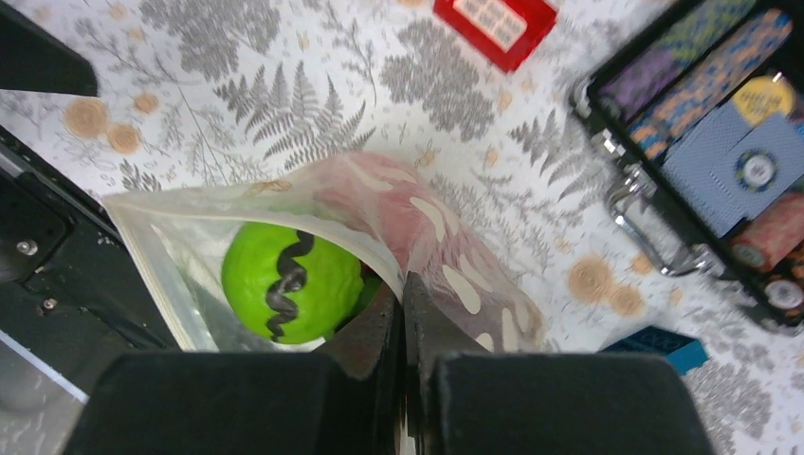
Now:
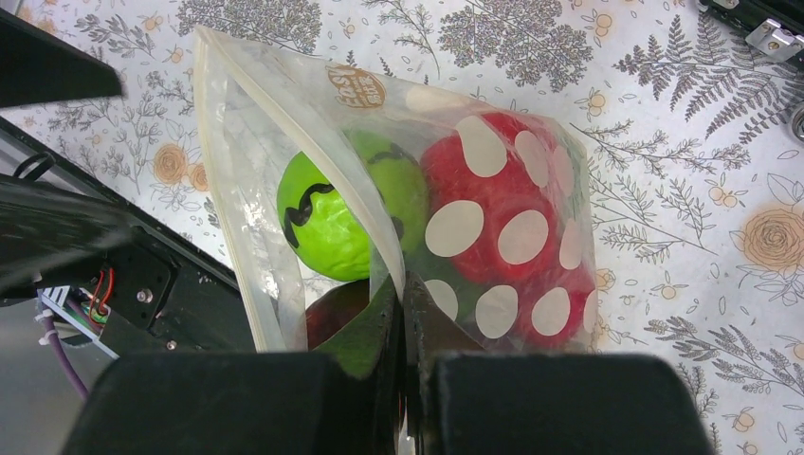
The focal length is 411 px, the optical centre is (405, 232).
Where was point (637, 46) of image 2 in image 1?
[525, 123]
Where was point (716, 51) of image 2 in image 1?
[574, 141]
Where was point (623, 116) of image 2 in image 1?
[507, 171]
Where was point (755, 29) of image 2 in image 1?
[596, 134]
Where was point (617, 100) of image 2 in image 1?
[505, 159]
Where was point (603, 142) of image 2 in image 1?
[490, 188]
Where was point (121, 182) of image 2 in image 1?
[18, 122]
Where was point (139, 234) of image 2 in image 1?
[30, 181]
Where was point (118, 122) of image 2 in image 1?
hidden
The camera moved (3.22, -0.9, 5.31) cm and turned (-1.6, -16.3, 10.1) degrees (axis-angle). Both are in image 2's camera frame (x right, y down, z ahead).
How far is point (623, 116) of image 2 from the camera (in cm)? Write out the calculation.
Match in image 1: (507, 171)
Lens distortion: small
Corrected for the turn = (507, 171) rotated by (1.6, 16.3, -10.1) degrees = (629, 121)
Disparity in x = 629 - 623 = 6 px, too small to triangulate
Estimated depth ~ 30.1 cm
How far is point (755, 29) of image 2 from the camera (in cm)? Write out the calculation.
Match in image 1: (596, 134)
Lens distortion: small
Corrected for the turn = (596, 134) rotated by (1.6, 16.3, -10.1) degrees = (739, 51)
Disparity in y = 51 - 29 = 22 px
Pixels from centre = 51 - 232 = -181 px
Depth = (focal length * move down - pixels from centre * move ahead) / disparity = (411 * (-0.9) - (-181) * 5.31) / 22 = (-369.9 - (-961.11)) / 22 = 591.21 / 22 = 26.9 cm
